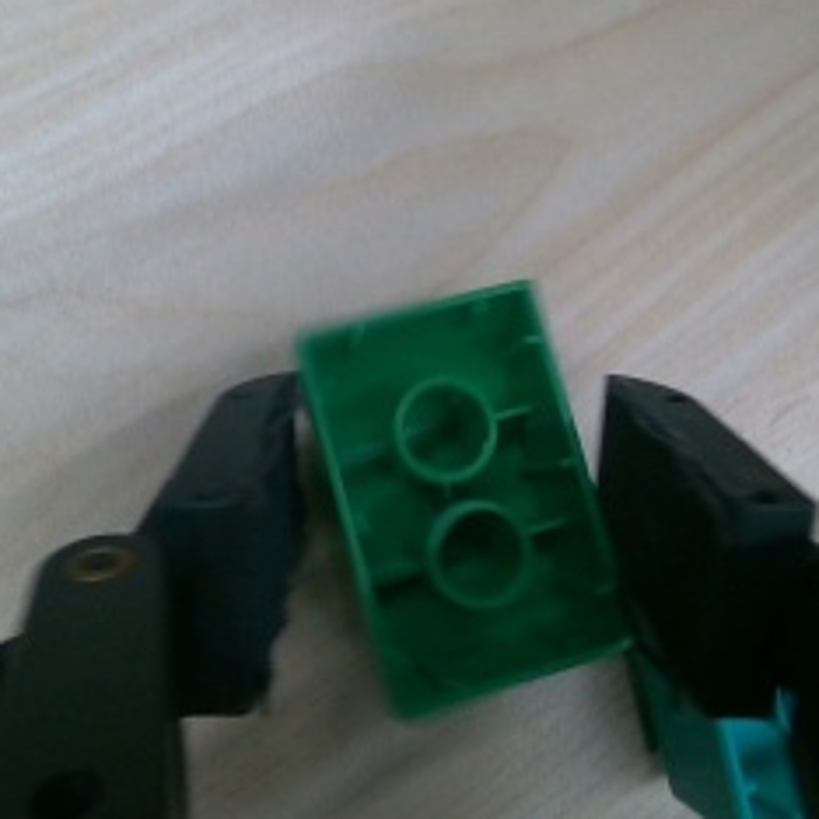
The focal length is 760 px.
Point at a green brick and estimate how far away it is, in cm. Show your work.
Position in the image: (481, 551)
Endpoints: (409, 308), (515, 681)
Size in the image = √((515 − 409)² + (681 − 308)²) = 388 px
Real size ≈ 4.9 cm
Depth = focal length × real size ÷ size in the image = 760 × 4.9 ÷ 388 = 9.6 cm
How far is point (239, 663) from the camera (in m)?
0.072
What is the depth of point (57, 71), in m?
0.117
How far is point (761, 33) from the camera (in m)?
0.136
